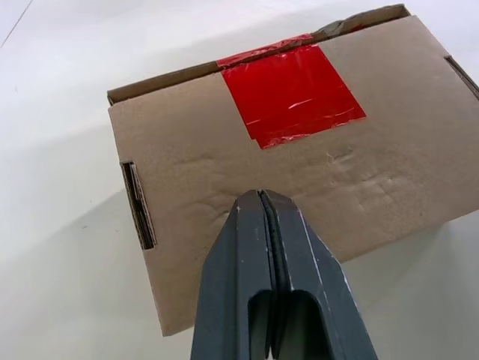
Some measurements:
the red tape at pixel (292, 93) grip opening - 4.5 cm
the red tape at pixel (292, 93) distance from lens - 12.0 cm
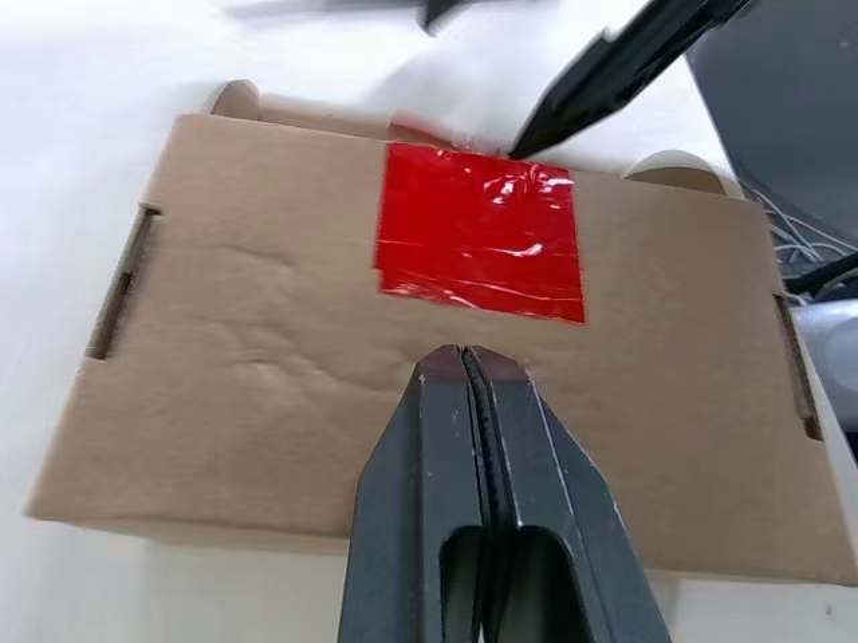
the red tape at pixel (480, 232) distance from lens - 11.4 cm
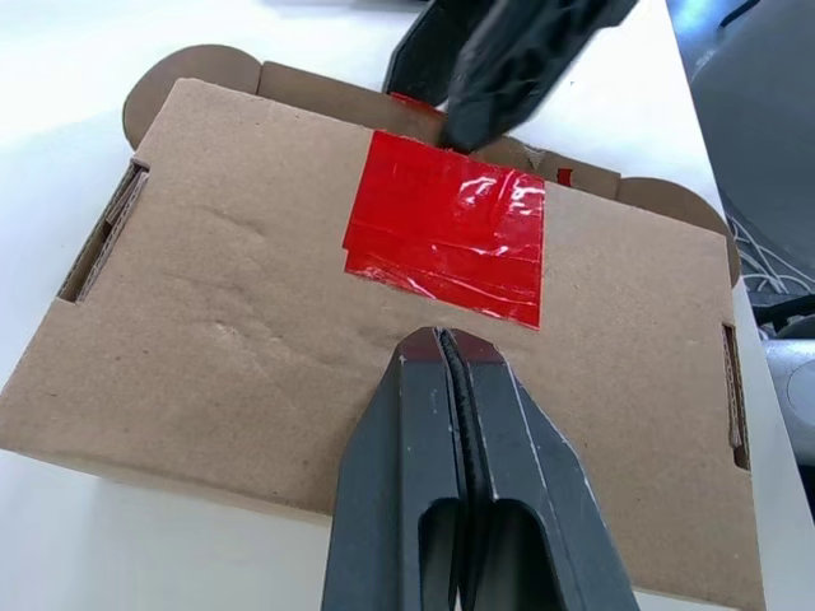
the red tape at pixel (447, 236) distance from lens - 11.7 cm
